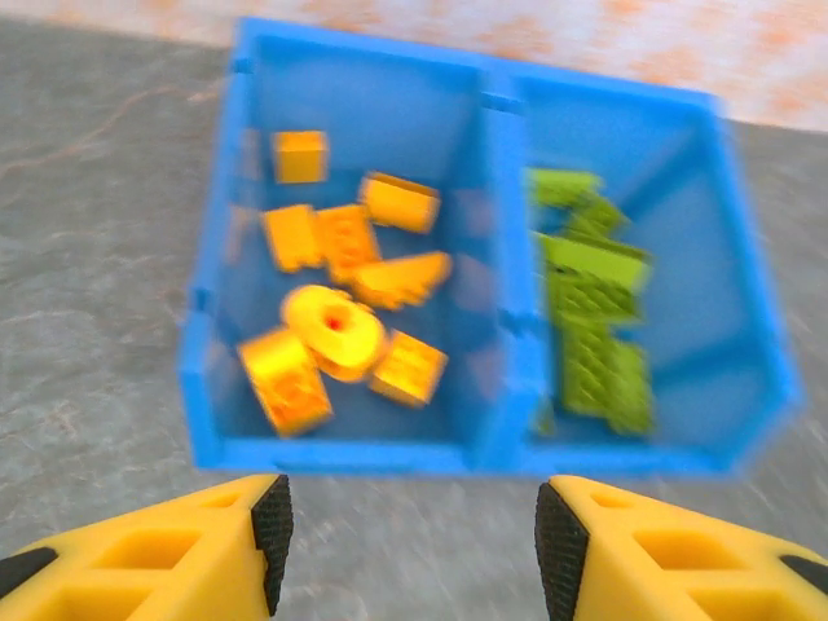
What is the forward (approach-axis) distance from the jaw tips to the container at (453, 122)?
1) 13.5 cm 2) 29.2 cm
2
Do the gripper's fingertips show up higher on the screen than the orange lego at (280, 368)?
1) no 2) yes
1
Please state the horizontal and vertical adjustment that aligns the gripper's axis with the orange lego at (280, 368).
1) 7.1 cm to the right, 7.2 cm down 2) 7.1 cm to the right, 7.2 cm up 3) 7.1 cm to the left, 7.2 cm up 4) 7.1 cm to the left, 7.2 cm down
4
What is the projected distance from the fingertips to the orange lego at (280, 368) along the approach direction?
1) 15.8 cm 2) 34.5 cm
1
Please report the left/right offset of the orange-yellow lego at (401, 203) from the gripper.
1.0 cm to the left.
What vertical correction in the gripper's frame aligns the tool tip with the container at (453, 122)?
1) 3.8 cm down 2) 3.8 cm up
2
